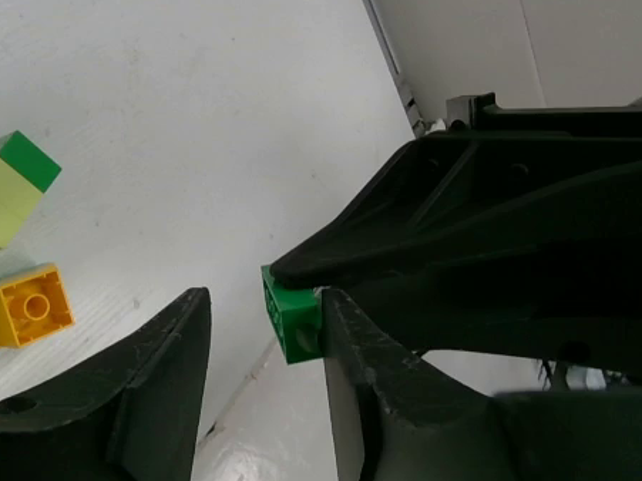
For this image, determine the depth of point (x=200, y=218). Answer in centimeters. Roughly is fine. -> 43 cm
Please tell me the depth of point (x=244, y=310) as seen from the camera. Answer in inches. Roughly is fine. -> 18 in
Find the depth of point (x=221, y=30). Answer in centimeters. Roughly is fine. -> 46 cm
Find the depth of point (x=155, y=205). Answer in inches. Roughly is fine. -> 15 in
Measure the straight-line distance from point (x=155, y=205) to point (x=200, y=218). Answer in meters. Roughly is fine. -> 0.04 m
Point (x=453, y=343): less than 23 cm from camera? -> Yes
